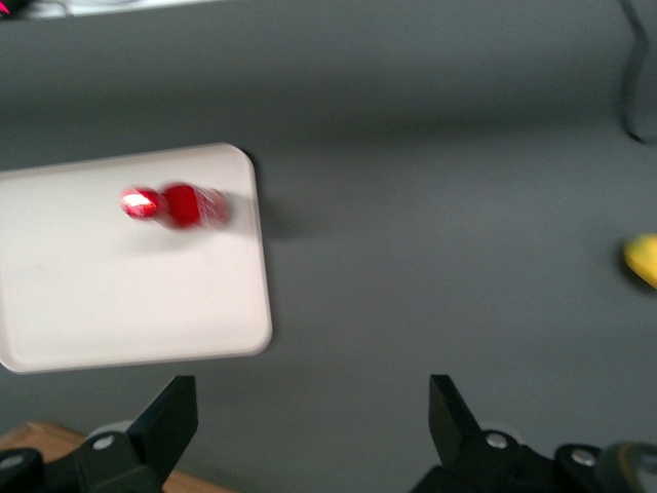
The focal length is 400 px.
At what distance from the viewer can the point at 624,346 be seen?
0.50m

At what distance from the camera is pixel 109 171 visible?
50.7 cm

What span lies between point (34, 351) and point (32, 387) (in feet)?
0.16

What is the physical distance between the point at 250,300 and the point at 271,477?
23.9cm

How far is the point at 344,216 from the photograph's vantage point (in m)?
0.50

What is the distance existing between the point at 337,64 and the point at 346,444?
488 mm

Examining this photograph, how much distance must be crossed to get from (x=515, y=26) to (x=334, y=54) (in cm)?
22.7

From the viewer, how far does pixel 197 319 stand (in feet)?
1.68

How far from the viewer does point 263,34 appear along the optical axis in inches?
19.39

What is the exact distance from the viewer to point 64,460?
0.10 metres

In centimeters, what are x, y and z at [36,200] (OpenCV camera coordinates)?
(-38.8, -6.1, 51.2)

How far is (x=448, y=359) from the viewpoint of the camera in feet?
1.67

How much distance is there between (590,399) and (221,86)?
62.0cm

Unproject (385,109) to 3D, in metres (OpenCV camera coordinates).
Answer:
(0.065, -0.172, 0.493)

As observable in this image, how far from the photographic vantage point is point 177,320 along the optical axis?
1.686 ft

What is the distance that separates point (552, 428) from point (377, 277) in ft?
0.99

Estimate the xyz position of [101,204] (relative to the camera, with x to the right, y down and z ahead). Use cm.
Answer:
(-30.1, -5.5, 50.9)

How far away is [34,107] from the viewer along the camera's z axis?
50.6 cm
